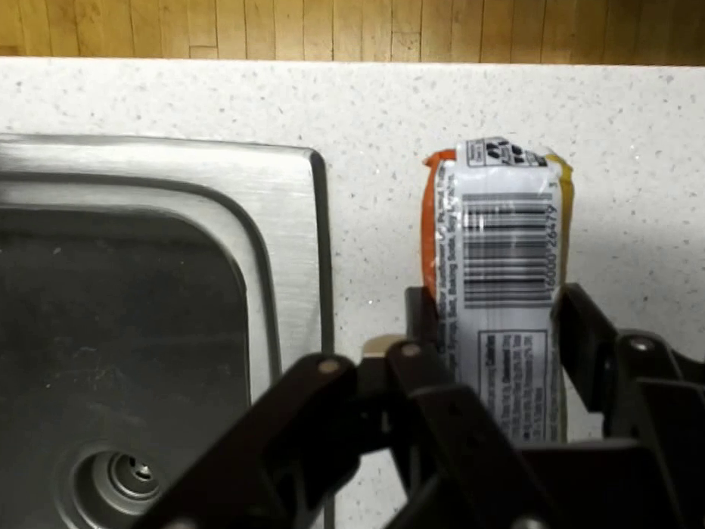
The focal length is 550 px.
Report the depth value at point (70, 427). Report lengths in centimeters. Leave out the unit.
35.3

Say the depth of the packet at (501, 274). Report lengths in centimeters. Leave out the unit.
15.8

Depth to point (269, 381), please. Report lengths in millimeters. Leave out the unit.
322

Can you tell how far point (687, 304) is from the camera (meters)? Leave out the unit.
0.277

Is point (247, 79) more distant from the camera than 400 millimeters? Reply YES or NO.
NO

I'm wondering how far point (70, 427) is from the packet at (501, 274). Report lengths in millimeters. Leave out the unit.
307

